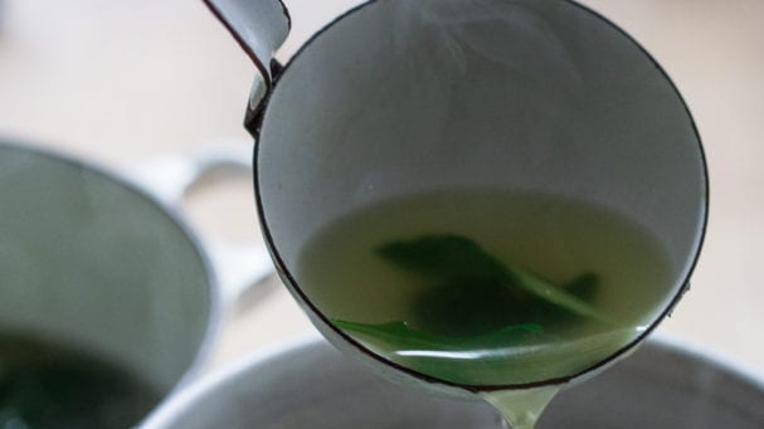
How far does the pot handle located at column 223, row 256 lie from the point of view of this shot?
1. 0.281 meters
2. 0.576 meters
2. 0.576 meters
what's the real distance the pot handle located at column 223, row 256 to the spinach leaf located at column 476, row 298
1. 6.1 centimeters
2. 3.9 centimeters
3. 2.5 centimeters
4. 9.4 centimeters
4. 9.4 centimeters
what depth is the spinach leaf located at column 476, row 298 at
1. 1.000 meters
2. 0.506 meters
2. 0.506 meters
